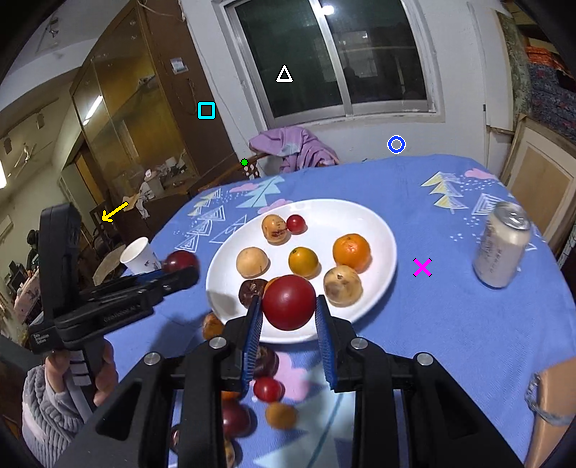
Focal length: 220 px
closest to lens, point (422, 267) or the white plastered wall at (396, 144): point (422, 267)
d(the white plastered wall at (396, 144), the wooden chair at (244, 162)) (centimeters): 88.0
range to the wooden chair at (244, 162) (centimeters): 114.2
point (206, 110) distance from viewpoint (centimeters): 113.6
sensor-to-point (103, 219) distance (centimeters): 141.8
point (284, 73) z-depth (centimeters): 112.1
